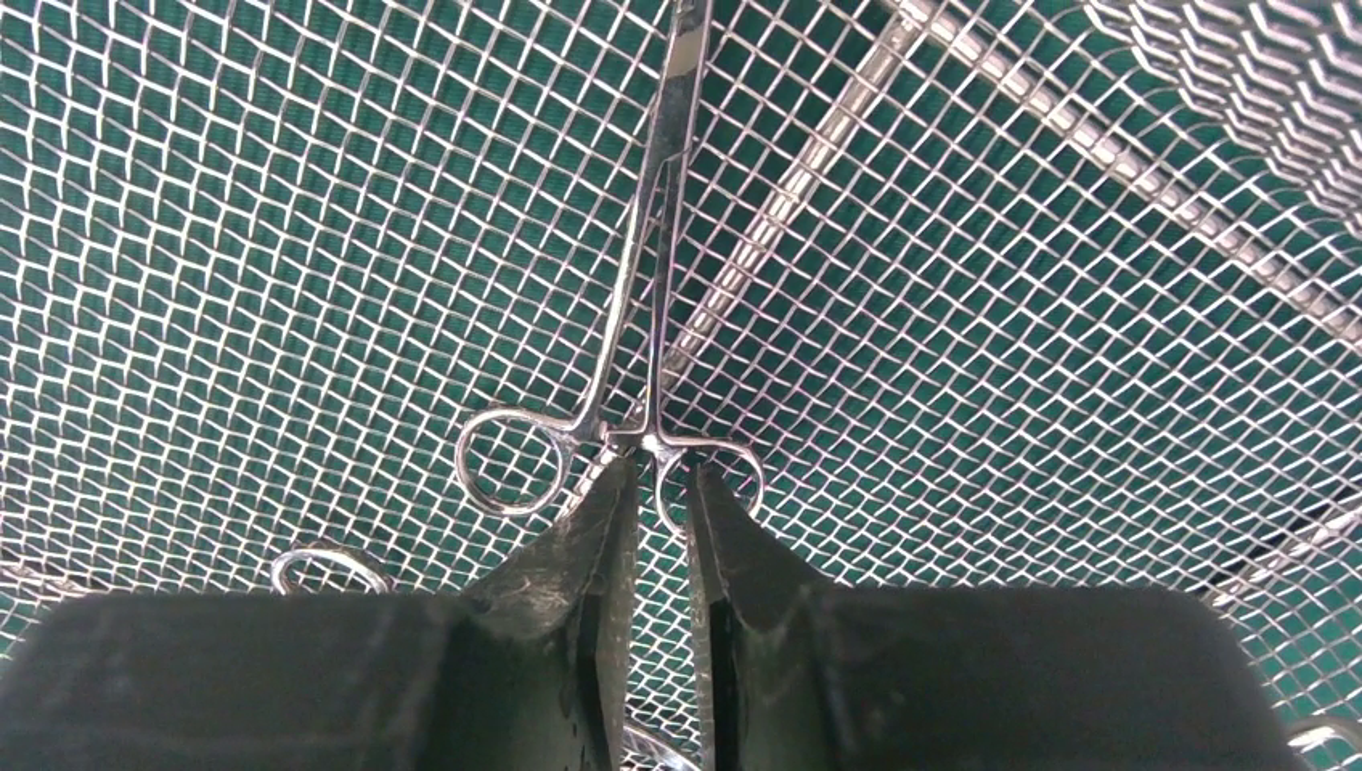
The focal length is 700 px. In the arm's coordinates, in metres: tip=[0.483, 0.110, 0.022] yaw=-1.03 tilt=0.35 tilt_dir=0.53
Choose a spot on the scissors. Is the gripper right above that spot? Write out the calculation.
Scissors: pixel (574, 429)
Going straight down, the gripper lands at: (658, 477)
Offset right in the image ≈ -0.017 m
Offset up in the image ≈ 0.013 m
Image right, in the arm's axes = (cos(yaw), sin(yaw)) = (cos(-1.03), sin(-1.03)) = (0.515, -0.857)
Image up, in the arm's axes = (-sin(yaw), cos(yaw)) = (0.857, 0.515)
Move = offset right · image right + offset up · image up = -0.017 · (0.515, -0.857) + 0.013 · (0.857, 0.515) = (0.002, 0.021) m
New position = tip + move = (0.483, 0.110) + (0.002, 0.021) = (0.485, 0.131) m
Length of the move = √(0.002² + 0.021²) = 0.021 m
Lined up (within 0.02 m)? 0.021 ≥ 0.02, so no
